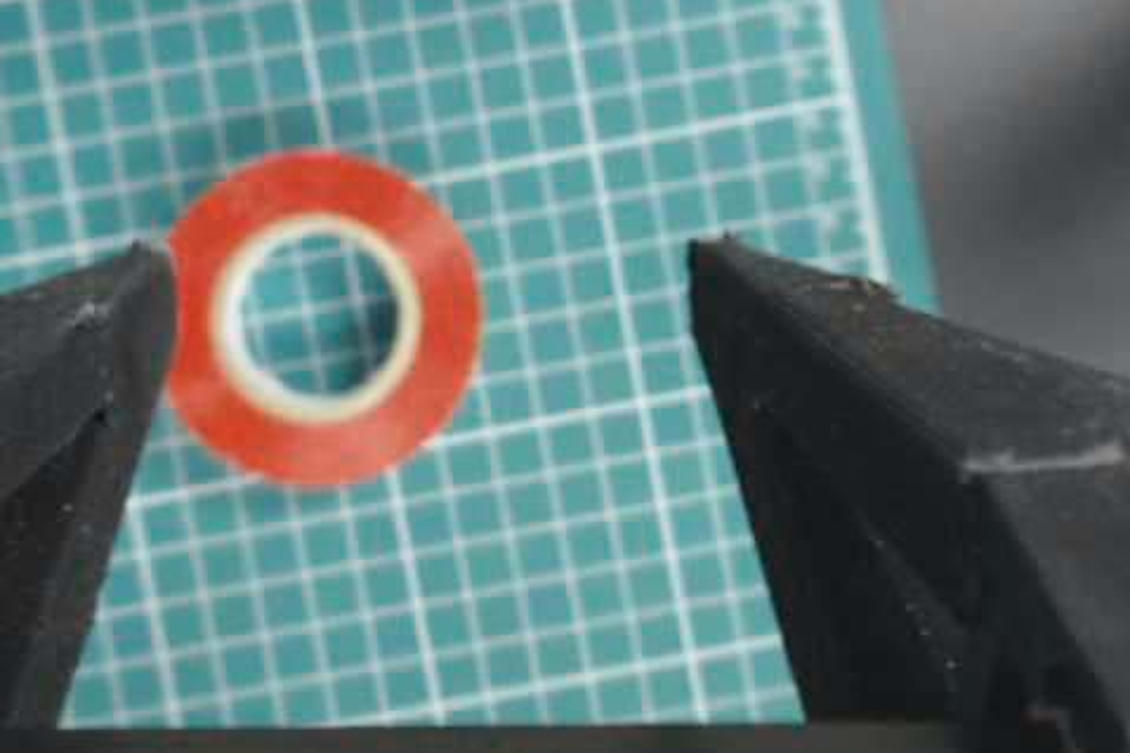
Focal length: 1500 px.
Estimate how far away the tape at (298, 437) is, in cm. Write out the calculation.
Real size ≈ 5.9 cm
Edges: (322, 485), (327, 152)
Size in pixels = √((327 − 322)² + (485 − 152)²) = 333 px
Distance = focal length × real size ÷ size in pixels = 1500 × 5.9 ÷ 333 = 26.6 cm
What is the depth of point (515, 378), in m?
0.286
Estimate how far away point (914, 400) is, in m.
0.108
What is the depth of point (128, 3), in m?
0.286
